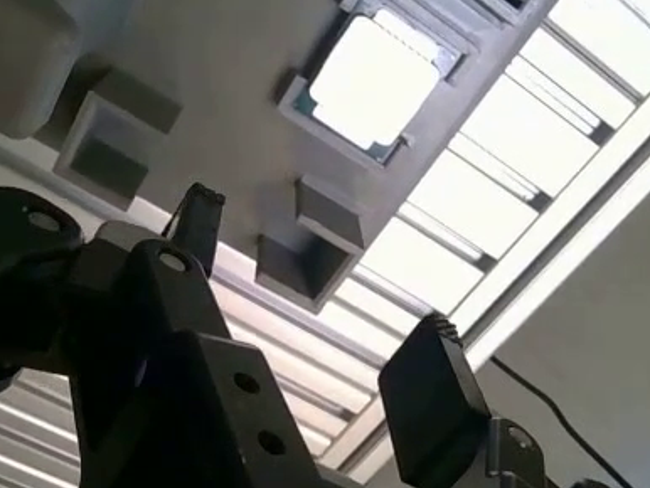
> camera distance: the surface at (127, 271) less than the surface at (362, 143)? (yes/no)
Yes
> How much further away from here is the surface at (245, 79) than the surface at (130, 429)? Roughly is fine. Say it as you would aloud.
One hundred ninety-eight millimetres
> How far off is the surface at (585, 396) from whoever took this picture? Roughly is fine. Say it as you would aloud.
One thousand four hundred fifty-six millimetres
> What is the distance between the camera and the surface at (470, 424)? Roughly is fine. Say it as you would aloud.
One hundred twenty-four millimetres
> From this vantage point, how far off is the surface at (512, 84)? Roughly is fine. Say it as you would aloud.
Three hundred one millimetres
